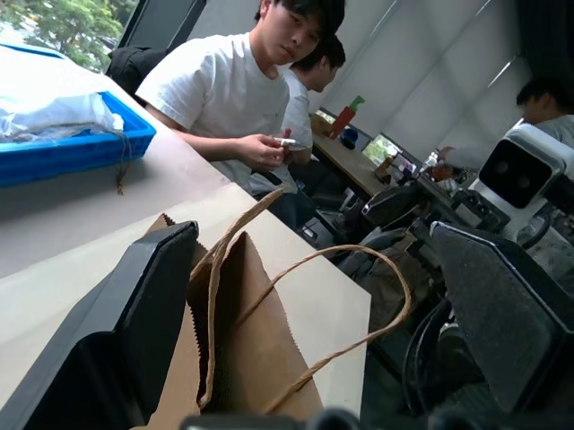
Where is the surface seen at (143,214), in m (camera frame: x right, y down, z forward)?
(-0.194, -0.002, 0.486)

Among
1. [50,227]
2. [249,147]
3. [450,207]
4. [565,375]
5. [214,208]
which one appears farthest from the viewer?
[249,147]

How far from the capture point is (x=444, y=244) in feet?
0.332

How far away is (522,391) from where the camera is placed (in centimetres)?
6.7

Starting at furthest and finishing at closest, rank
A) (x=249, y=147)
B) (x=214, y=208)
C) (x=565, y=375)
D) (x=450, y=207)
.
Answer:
(x=249, y=147)
(x=214, y=208)
(x=450, y=207)
(x=565, y=375)

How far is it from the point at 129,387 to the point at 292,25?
3.043 ft

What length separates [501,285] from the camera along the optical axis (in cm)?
7.4

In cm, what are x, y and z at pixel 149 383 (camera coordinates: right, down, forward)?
(-2.7, 3.3, 7.0)

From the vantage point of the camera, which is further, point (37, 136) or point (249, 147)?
point (249, 147)

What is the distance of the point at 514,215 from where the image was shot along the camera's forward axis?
0.246 m

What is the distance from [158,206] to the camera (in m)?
0.519

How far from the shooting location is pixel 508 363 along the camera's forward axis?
0.236ft

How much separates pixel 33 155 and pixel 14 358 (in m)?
0.226

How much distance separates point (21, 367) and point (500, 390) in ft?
1.028

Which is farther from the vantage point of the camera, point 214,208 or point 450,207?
point 214,208

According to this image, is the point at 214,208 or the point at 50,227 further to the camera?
the point at 214,208

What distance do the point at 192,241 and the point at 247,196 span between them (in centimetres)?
66.6

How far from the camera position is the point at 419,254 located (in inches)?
9.94

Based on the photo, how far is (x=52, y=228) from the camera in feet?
1.234

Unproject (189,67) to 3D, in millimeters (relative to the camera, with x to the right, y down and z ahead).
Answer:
(-243, -380, 898)

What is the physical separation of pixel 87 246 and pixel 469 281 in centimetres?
39.8

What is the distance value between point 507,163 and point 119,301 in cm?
25.5

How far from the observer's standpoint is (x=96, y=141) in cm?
45.6
